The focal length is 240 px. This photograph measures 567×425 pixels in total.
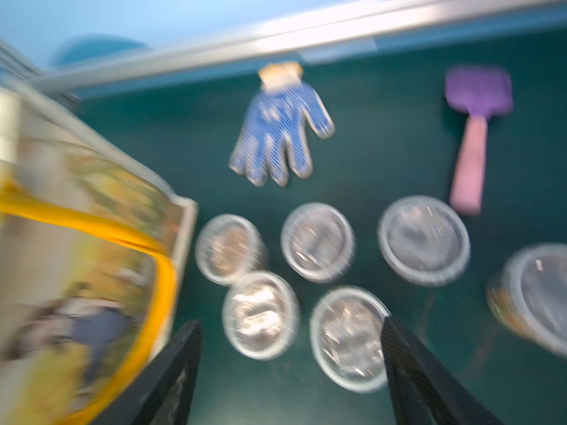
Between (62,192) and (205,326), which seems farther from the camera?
(205,326)

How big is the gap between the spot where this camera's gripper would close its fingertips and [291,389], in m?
0.214

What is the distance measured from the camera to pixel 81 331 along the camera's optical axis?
21.5 cm

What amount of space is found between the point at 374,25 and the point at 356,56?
6.9 cm

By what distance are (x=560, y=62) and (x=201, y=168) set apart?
53.8 centimetres

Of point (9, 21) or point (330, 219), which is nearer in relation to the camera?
point (330, 219)

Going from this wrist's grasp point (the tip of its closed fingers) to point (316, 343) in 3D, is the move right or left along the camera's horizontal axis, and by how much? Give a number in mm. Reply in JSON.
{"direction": "right", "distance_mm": 26}

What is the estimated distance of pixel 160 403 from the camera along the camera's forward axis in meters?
0.072

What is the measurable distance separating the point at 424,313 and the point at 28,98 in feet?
1.292

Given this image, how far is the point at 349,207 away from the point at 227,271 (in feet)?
0.569

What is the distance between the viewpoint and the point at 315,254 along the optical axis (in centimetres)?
25.4

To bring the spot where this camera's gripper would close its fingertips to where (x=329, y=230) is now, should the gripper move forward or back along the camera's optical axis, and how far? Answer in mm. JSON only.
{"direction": "forward", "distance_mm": 160}

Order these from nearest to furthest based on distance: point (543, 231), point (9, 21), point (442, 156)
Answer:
1. point (543, 231)
2. point (442, 156)
3. point (9, 21)

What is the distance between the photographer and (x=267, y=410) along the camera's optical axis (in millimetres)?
264

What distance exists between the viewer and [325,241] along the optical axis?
255 mm

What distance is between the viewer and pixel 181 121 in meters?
0.498

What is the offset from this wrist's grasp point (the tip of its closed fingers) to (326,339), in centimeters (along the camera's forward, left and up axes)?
(12.4, -3.5, -6.0)

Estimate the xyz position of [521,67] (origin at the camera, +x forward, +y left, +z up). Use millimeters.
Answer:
(322, -324, 185)

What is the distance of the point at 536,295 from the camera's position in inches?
7.41

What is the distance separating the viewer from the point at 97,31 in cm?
46.8

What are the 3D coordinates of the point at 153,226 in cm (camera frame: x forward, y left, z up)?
(29.3, 16.0, -1.5)

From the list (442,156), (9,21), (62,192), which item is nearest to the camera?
(62,192)

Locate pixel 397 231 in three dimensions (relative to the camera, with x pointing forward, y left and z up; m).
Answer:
(0.238, -0.113, -0.017)

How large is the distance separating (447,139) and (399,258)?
0.189 metres

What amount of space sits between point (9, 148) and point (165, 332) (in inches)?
9.86

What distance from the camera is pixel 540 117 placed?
29.2cm

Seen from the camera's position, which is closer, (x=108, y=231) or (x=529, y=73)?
(x=108, y=231)
